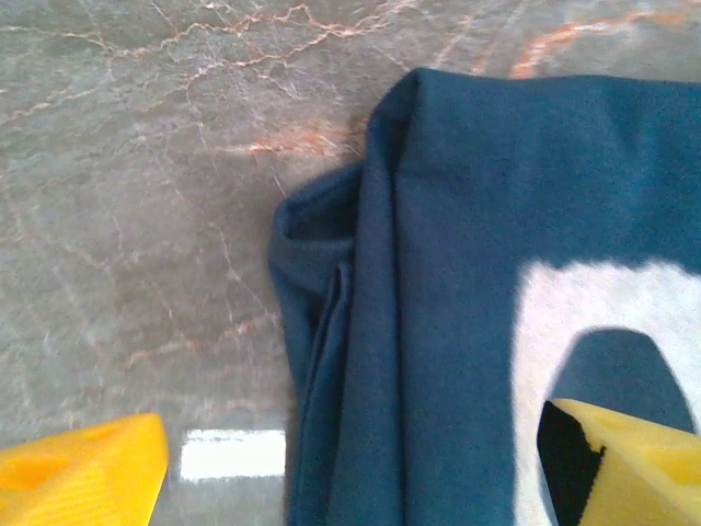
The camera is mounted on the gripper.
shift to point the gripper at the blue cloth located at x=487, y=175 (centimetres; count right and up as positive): (4, 4)
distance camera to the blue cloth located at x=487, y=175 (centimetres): 12
